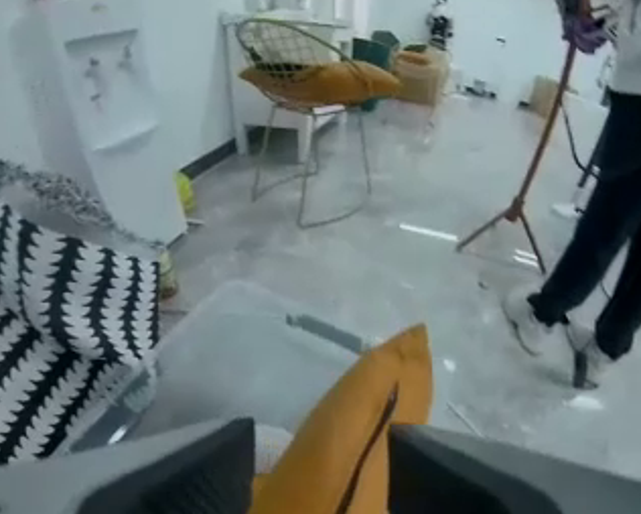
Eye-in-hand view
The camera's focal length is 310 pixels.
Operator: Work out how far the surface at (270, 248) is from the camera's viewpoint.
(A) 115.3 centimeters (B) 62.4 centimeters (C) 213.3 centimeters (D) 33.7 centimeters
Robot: A
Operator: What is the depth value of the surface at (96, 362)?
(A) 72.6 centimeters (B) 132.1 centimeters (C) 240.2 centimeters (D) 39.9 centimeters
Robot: D
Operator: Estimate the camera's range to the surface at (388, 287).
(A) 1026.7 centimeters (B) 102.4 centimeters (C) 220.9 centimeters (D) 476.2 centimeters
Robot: B
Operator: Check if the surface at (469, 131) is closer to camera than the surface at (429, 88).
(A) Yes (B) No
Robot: A
